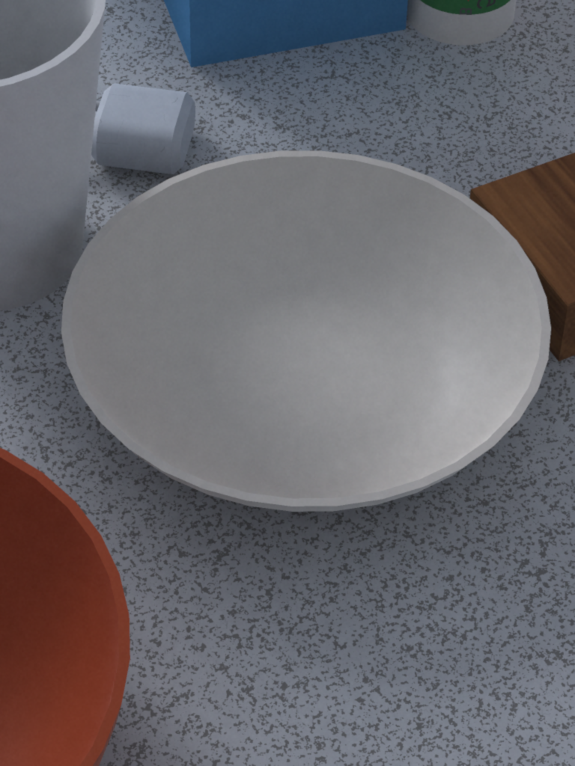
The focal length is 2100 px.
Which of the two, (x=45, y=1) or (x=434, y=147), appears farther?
(x=434, y=147)

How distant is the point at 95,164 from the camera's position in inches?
30.32

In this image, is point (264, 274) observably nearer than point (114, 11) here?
Yes

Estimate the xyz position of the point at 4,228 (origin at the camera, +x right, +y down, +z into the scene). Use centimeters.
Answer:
(-9.2, -5.0, 68.5)

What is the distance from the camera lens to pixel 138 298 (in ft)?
2.310

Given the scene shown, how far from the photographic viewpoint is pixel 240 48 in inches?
31.80

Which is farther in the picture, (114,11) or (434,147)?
(114,11)

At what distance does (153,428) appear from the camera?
67.1 cm

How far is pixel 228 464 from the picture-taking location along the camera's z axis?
66.9 cm

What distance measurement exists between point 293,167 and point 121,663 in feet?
0.734

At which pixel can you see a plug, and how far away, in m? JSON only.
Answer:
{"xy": [143, 128], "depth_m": 0.754}

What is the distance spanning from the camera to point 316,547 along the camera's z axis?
2.150 ft

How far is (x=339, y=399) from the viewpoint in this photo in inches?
27.20

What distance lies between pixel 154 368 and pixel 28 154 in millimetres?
84

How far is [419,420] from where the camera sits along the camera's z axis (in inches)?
26.99

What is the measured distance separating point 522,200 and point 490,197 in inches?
0.45

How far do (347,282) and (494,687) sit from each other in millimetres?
167

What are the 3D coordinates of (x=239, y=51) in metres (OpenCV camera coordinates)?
(-0.018, -0.128, 0.809)
